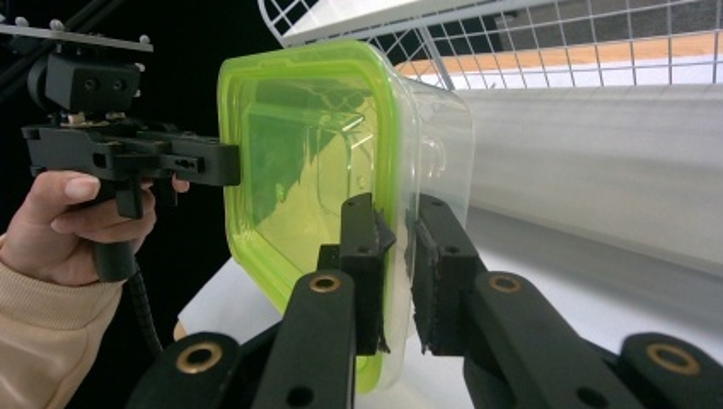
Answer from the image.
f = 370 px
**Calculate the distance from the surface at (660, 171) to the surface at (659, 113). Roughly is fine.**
0.06 m.

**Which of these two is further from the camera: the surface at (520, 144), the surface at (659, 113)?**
The surface at (520, 144).

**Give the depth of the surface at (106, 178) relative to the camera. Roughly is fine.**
0.21 m.

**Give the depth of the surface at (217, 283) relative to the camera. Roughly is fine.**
0.51 m.

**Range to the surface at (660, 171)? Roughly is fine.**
0.26 m.

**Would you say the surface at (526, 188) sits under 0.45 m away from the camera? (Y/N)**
Y.

